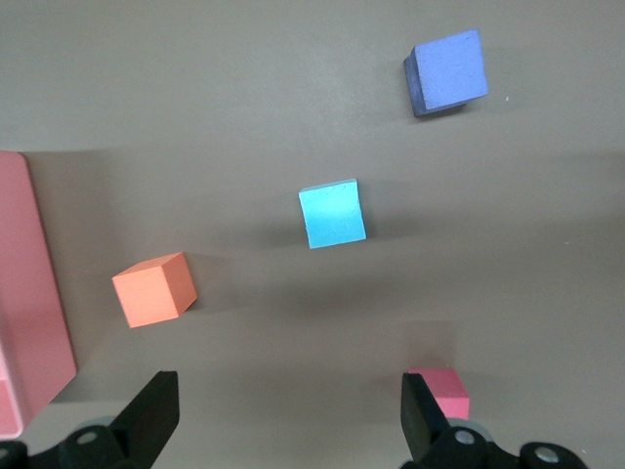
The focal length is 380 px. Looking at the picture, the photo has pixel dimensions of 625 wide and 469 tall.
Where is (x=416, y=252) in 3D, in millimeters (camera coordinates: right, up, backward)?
(119, -16, -446)

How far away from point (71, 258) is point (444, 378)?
490 mm

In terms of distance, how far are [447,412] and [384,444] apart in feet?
0.429

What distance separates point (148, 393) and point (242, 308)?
35.1cm

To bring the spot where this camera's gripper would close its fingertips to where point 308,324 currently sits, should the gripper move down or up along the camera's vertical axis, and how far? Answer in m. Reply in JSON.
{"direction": "down", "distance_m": 0.046}

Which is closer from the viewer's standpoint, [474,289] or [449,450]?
[449,450]

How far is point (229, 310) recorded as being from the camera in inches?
18.83

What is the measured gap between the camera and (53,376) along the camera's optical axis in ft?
1.525

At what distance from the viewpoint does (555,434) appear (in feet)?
1.600

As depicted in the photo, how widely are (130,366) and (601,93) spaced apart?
64.9cm

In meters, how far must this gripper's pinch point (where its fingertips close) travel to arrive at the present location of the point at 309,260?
0.295

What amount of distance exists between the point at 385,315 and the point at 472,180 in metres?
0.188

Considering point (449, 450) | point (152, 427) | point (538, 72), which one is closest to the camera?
point (449, 450)

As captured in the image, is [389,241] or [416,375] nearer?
[416,375]

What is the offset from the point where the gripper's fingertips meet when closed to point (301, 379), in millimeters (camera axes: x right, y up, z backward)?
(-8, -122, -329)

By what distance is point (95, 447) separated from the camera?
3.87 inches

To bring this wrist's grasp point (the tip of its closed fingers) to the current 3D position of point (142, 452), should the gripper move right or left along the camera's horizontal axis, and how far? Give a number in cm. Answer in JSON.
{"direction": "left", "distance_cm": 4.5}

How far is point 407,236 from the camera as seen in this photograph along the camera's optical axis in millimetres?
443

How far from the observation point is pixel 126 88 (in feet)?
1.394

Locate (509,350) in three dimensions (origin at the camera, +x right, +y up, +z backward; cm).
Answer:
(24.0, -13.8, -46.6)

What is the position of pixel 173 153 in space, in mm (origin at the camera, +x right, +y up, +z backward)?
(-165, 99, -438)

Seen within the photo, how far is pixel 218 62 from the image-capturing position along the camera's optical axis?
412mm

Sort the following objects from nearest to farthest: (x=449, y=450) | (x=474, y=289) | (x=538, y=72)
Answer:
1. (x=449, y=450)
2. (x=538, y=72)
3. (x=474, y=289)

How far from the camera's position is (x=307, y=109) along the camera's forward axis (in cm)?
41.8

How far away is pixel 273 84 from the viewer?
1.358 ft

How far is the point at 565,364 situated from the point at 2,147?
0.736 m

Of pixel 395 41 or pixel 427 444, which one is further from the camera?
pixel 395 41
